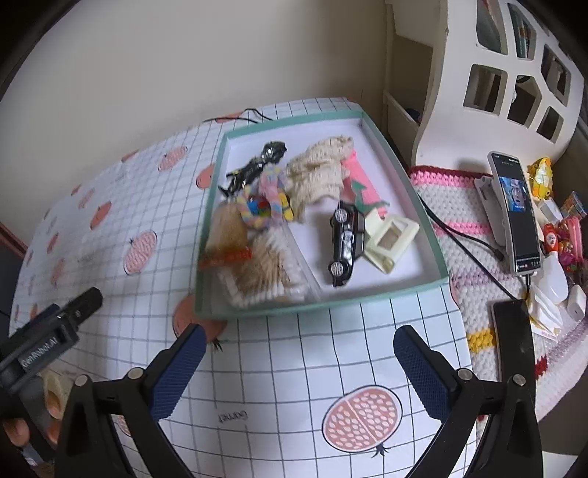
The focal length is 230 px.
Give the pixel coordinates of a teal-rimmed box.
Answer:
[371,296]

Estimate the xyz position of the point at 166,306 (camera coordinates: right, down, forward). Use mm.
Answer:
(-149, 53, 221)

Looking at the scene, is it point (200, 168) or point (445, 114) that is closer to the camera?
point (445, 114)

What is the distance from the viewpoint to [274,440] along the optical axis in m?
0.150

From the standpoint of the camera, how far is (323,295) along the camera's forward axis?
0.206m

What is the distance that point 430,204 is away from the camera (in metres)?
0.249

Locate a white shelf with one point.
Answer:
[515,74]

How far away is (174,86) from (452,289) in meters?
0.635

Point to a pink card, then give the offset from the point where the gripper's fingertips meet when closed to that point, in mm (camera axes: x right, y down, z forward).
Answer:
[362,180], offset (67, -120, 95)

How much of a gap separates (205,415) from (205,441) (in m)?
0.030

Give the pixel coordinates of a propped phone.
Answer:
(515,213)

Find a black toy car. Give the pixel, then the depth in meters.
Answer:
(344, 245), 0.181 meters

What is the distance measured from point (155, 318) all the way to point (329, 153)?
261mm

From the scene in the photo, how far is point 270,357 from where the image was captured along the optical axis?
18.7cm

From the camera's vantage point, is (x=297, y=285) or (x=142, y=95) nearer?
(x=297, y=285)

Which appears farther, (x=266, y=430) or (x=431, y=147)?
(x=431, y=147)

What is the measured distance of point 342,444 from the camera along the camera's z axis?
14.2cm

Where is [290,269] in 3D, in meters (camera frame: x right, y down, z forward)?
(-0.006, 0.009, 0.191)

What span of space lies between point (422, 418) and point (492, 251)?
0.209 metres

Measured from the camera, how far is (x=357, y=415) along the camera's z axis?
153 millimetres

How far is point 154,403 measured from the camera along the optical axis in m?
0.054

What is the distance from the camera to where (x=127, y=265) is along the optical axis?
25.7 cm

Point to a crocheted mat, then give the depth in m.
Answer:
(456, 224), 0.236 m
